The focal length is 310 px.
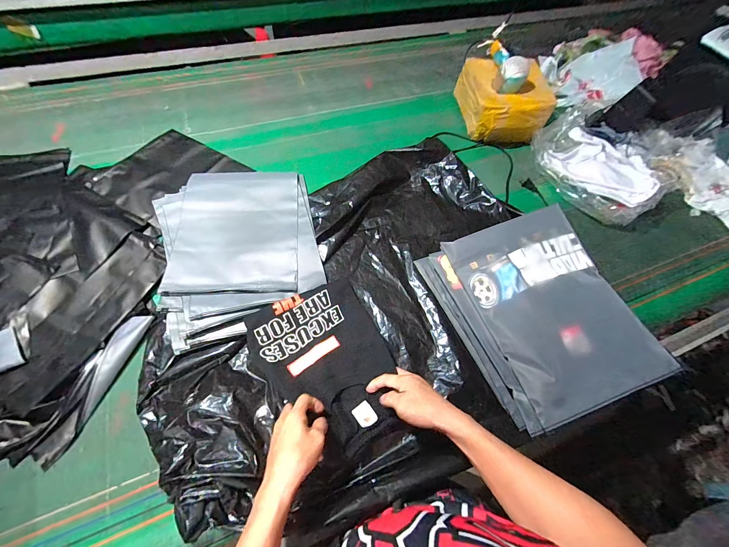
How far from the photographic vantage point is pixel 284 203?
0.74m

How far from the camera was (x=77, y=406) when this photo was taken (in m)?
0.52

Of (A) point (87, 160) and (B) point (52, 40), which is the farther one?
(B) point (52, 40)

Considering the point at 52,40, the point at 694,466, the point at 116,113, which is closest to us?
the point at 116,113

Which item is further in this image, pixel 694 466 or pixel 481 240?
pixel 694 466

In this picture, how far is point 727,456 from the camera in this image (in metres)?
1.53

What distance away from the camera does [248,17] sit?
4.737 feet

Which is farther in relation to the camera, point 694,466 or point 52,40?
point 694,466

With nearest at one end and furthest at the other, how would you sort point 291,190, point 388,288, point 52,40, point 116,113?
point 388,288
point 291,190
point 116,113
point 52,40

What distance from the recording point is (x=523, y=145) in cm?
90.5

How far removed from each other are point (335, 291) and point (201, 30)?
166.3 cm

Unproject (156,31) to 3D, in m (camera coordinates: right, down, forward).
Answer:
(-0.999, -1.164, 1.484)

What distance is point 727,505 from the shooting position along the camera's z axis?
84.4 cm

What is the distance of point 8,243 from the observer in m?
0.63

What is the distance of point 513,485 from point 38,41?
85.59 inches

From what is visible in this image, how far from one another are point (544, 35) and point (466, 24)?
31.5cm

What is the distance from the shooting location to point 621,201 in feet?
2.58

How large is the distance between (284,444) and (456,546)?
0.740 ft

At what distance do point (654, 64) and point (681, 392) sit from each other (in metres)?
1.68

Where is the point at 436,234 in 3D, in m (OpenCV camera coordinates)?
(0.170, -0.091, 0.726)

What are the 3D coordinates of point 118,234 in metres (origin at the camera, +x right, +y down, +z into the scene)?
(-0.523, -0.082, 0.657)

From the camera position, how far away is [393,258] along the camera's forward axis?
698 mm

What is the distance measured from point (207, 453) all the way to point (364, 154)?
72.0 centimetres
